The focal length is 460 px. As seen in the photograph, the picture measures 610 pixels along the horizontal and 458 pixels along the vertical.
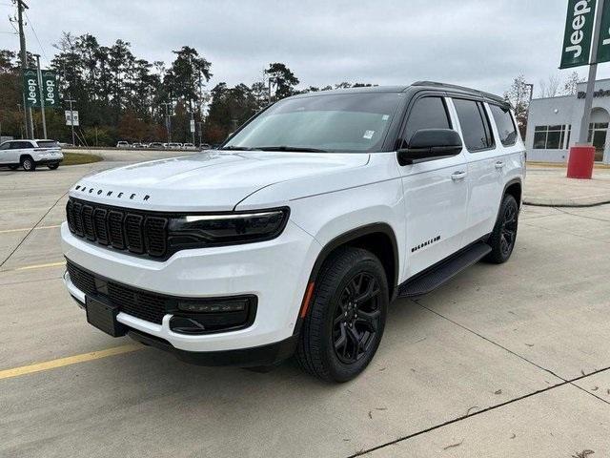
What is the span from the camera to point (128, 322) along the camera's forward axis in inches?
96.5

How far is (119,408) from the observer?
2.71 meters

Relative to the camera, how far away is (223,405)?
2.74 meters

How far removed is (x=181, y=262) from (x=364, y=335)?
4.62 ft

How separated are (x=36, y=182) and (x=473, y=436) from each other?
18.6 m

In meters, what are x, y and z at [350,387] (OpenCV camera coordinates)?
(0.28, 0.99, 2.88)

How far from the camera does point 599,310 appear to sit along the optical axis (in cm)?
412

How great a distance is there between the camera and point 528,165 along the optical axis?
2992cm

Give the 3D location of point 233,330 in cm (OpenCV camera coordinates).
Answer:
(-35, 50, 226)

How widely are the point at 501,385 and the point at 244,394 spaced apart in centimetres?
161

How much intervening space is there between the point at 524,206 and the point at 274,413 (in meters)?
9.28

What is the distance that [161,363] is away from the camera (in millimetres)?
3227

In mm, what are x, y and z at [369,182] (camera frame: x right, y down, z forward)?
(397, -286, 2855)

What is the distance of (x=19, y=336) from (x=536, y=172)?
2095 centimetres

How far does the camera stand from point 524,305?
423cm

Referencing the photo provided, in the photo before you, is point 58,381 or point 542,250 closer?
point 58,381

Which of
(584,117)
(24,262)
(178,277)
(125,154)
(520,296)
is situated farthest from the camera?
(125,154)

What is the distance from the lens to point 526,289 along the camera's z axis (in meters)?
4.66

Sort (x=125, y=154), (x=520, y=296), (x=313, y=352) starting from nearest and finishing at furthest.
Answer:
(x=313, y=352), (x=520, y=296), (x=125, y=154)

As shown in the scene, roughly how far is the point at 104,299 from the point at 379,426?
1.70 metres

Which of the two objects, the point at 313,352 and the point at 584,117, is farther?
the point at 584,117

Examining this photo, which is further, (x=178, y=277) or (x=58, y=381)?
(x=58, y=381)

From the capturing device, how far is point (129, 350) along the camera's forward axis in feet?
11.2
